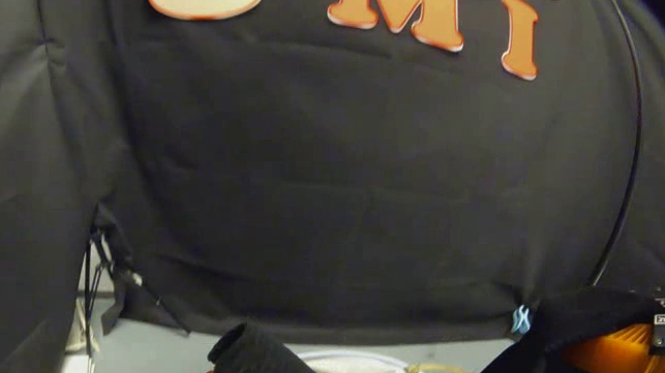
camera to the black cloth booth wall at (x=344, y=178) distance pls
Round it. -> 82 centimeters.
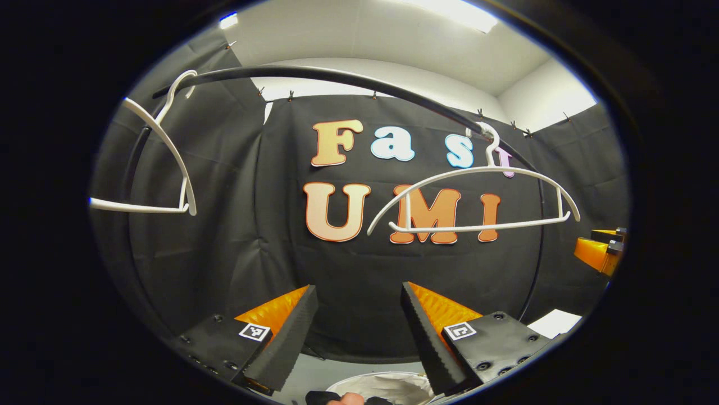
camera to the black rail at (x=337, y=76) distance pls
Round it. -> 15 centimeters.
